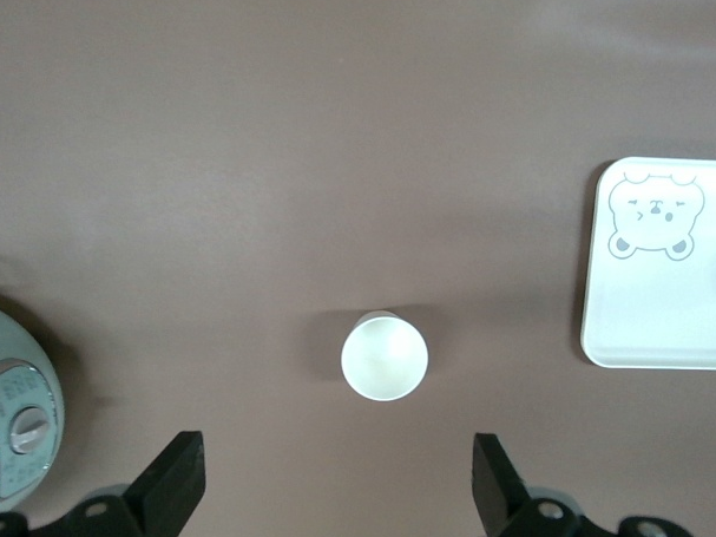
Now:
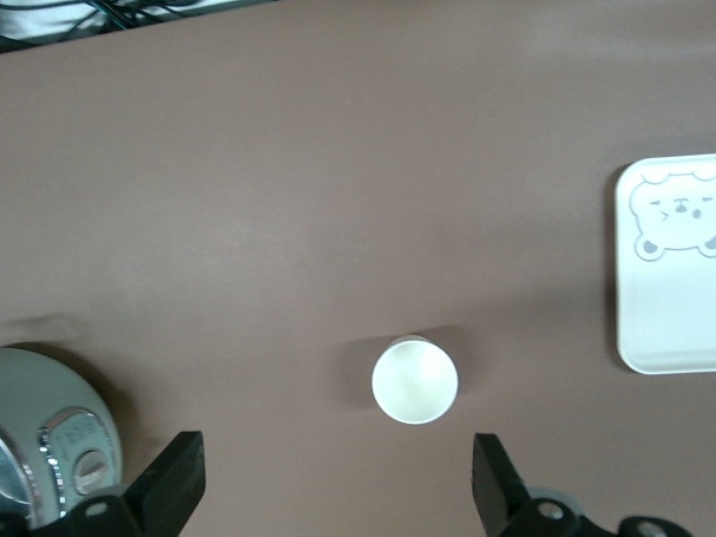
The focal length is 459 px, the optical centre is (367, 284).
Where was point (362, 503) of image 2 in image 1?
[317, 474]
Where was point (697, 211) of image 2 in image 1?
[670, 214]
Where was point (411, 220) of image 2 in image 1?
[393, 193]
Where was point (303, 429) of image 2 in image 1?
[263, 397]
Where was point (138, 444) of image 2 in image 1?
[84, 402]
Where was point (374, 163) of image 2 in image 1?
[361, 129]
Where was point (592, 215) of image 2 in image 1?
[572, 207]
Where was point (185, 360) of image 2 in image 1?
[142, 318]
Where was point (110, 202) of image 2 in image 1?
[67, 138]
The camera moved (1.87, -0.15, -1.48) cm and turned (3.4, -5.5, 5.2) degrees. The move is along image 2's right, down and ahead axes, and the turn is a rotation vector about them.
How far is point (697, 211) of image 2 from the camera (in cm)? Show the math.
Match in image 1: (670, 214)
Lens distortion: small
Corrected for the turn = (670, 214) rotated by (-3.4, 5.5, -5.2) degrees = (727, 207)
Shift in x = 727 - 697 = 30 px
Pixels from centre = 727 - 367 = 360 px
Depth = (focal length * move right - pixels from centre * move ahead) / shift = (459 * 1.87 - 360 * (-1.48)) / 30 = (858.33 - (-532.8)) / 30 = 1391.13 / 30 = 46.4 cm
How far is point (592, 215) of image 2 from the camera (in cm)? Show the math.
Match in image 1: (572, 207)
Lens distortion: small
Corrected for the turn = (572, 207) rotated by (-3.4, 5.5, -5.2) degrees = (618, 211)
Shift in x = 618 - 592 = 26 px
Pixels from centre = 618 - 367 = 251 px
Depth = (focal length * move right - pixels from centre * move ahead) / shift = (459 * 1.87 - 251 * (-1.48)) / 26 = (858.33 - (-371.48)) / 26 = 1229.81 / 26 = 47.3 cm
